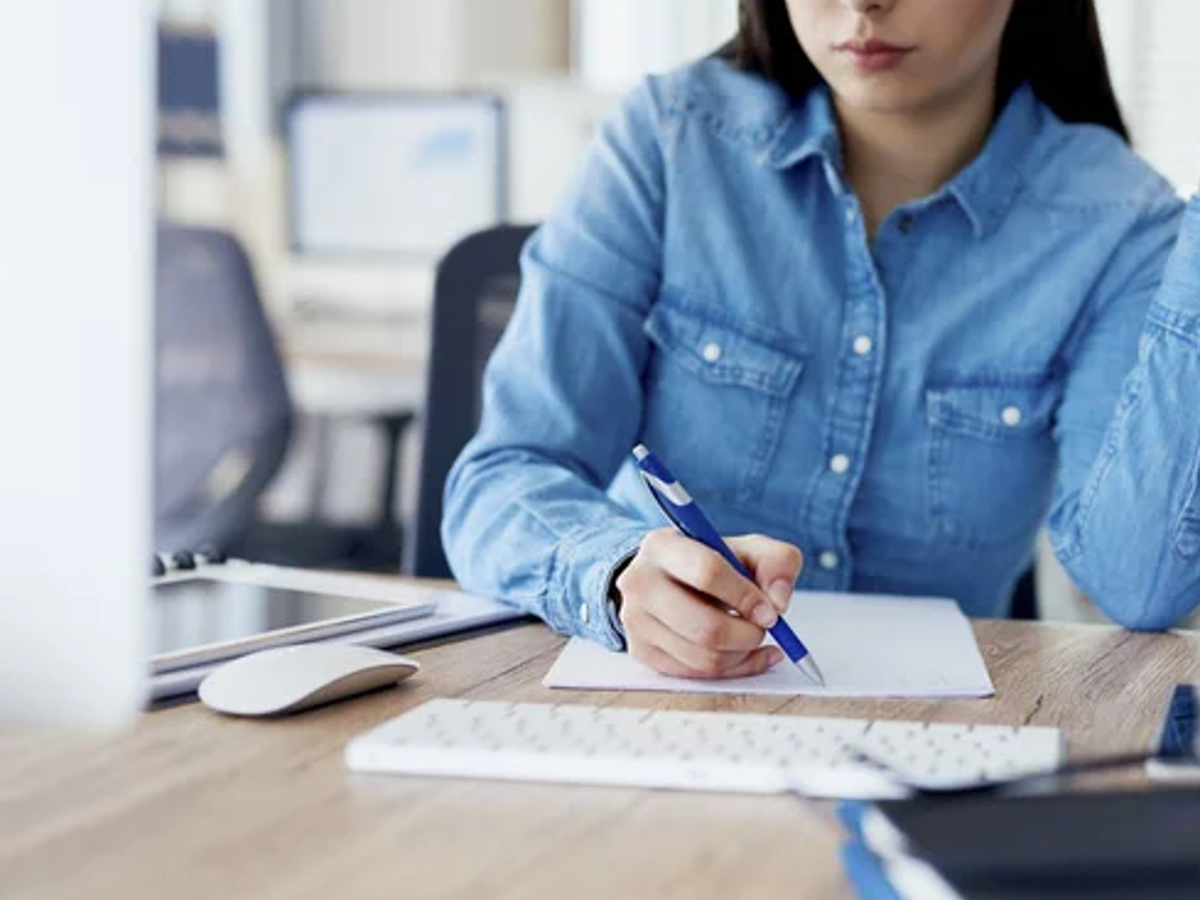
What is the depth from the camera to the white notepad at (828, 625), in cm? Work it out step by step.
Edge pixels: (553, 662), (990, 673)
True size across the line of sight ~ 25.1 cm
Apparent size = sqrt((990 - 553)**2 + (673 - 662)**2) = 437 px
Focal length ~ 1670 px
Depth = focal length * true size / apparent size = 1670 * 25.1 / 437 = 95.9 cm
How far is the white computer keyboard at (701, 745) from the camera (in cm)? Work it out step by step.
Edge pixels: (358, 735), (1048, 767)
True size across the line of sight ~ 30.2 cm
Apparent size = sqrt((1048 - 358)**2 + (767 - 735)**2) = 691 px
Depth = focal length * true size / apparent size = 1670 * 30.2 / 691 = 73.0 cm
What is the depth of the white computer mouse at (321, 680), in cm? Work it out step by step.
Edge pixels: (200, 700), (411, 659)
True size across the line of sight ~ 10.8 cm
Apparent size = sqrt((411 - 200)**2 + (700 - 659)**2) = 215 px
Depth = focal length * true size / apparent size = 1670 * 10.8 / 215 = 83.9 cm
